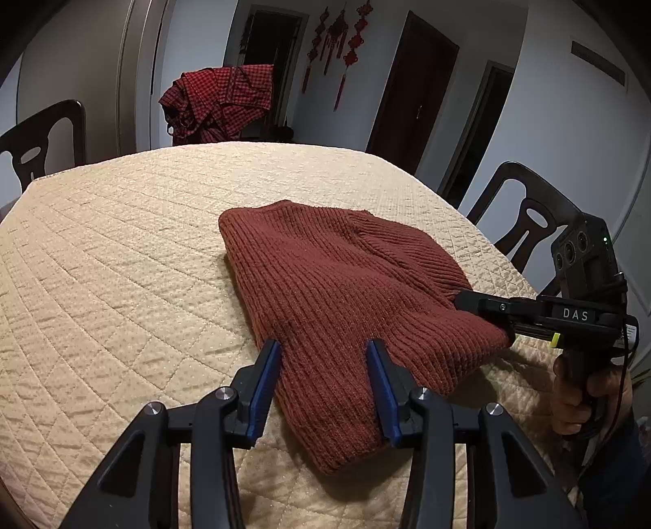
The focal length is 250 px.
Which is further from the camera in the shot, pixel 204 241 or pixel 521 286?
pixel 521 286

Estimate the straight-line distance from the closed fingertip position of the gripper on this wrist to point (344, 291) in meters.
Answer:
0.037

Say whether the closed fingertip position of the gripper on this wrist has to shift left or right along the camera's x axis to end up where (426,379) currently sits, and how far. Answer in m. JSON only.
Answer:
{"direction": "right", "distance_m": 0.059}

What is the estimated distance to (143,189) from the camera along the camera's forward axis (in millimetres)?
277

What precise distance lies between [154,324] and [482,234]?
53.2cm

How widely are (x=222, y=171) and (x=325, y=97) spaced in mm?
3106

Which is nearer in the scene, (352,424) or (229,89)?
(352,424)

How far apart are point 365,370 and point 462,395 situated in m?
0.112

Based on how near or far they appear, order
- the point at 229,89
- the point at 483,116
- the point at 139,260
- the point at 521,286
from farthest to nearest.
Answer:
1. the point at 483,116
2. the point at 229,89
3. the point at 521,286
4. the point at 139,260

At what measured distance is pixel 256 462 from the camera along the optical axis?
10.9cm

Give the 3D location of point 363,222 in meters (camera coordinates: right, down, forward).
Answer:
(0.039, -0.053, 0.229)

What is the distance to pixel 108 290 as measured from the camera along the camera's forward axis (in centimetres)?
15.8

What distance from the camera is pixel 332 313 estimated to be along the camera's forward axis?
14.0 centimetres

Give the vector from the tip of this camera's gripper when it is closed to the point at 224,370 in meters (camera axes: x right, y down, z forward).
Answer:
(-0.062, 0.024, 0.015)

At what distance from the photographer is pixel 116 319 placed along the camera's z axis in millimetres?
144

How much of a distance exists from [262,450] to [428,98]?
3539 millimetres

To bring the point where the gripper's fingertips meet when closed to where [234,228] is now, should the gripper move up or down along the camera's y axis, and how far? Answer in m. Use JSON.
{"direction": "up", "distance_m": 0.075}

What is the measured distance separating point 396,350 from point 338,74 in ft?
10.731

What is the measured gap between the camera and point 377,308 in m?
0.148

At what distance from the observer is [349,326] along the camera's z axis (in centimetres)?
13.7

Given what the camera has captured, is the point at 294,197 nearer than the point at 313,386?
No

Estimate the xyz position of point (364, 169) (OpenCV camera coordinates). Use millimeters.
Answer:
(91, -234, 492)

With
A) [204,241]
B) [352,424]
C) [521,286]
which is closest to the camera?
[352,424]

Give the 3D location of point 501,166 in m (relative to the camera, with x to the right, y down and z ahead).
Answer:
(0.587, -0.368, 0.600)

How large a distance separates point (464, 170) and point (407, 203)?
3167 millimetres

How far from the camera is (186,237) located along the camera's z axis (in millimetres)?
226

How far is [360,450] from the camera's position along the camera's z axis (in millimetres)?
94
